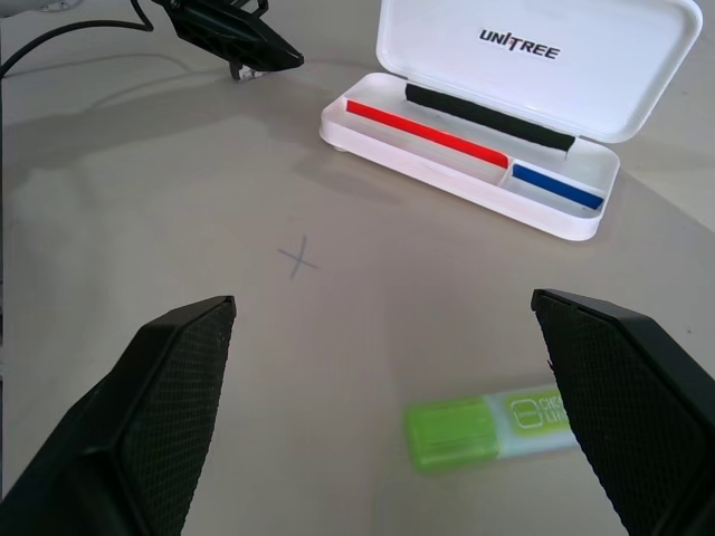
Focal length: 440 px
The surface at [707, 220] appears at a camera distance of 284 mm.
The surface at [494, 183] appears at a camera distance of 296 mm.
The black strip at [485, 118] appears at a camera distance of 334 mm.
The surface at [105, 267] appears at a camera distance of 265 mm.
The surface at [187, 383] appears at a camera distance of 73 mm.
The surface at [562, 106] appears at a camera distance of 305 mm.
